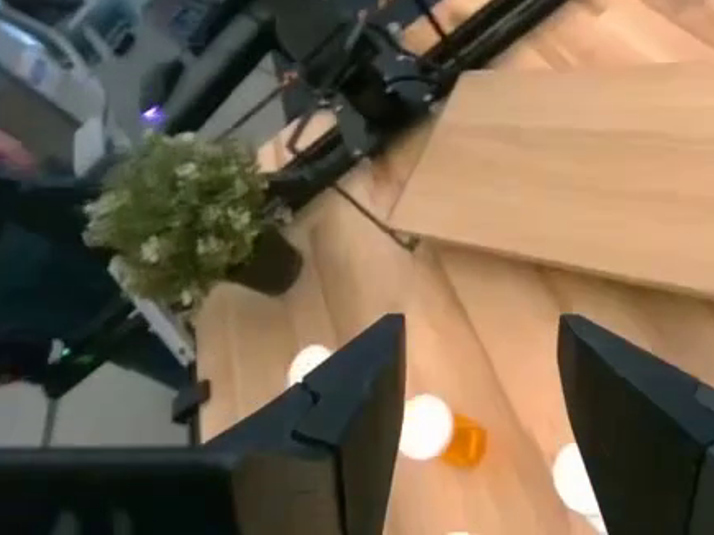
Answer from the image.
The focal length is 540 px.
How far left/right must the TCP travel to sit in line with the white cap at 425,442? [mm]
18 mm left

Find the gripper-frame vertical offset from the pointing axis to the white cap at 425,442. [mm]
204 mm down

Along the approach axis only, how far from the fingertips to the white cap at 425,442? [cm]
20.1 cm

